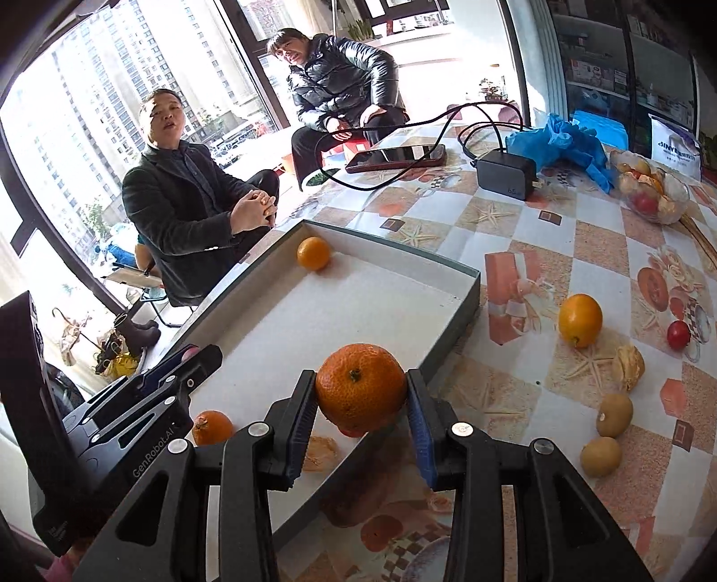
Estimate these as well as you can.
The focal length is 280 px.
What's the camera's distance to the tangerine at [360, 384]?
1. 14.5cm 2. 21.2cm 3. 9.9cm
3
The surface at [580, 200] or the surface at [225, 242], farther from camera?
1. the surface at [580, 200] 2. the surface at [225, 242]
2
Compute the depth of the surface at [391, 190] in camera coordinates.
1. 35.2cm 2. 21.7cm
1
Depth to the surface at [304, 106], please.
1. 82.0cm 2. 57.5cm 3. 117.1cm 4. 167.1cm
3
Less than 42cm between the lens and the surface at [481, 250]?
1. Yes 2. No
1
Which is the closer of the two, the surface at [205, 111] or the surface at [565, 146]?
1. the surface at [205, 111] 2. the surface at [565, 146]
2
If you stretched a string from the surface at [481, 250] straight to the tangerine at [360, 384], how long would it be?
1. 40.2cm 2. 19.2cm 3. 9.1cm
2
